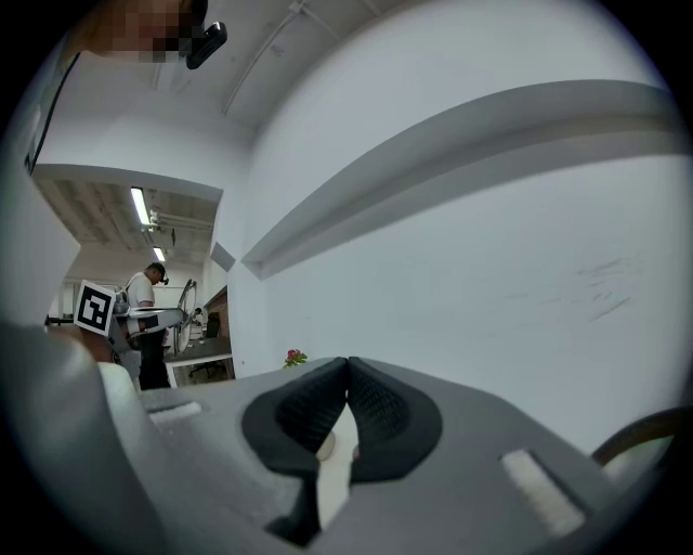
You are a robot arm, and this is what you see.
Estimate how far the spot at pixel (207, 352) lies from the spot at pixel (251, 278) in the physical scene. 103.9 cm.
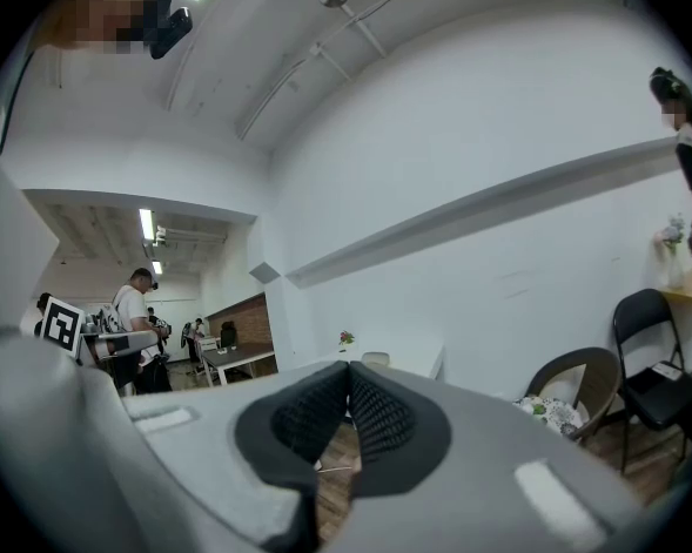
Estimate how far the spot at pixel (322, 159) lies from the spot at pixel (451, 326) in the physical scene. 163.6 cm.
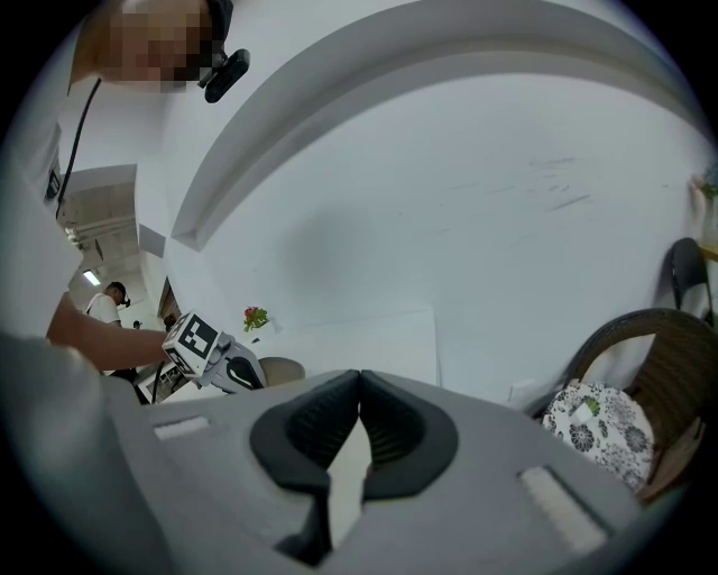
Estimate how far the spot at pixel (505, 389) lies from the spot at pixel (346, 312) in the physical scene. 63.0 cm.
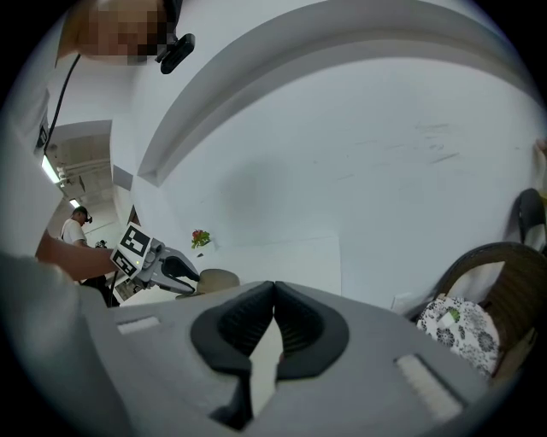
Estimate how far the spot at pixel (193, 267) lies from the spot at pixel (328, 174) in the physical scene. 47.8 cm.
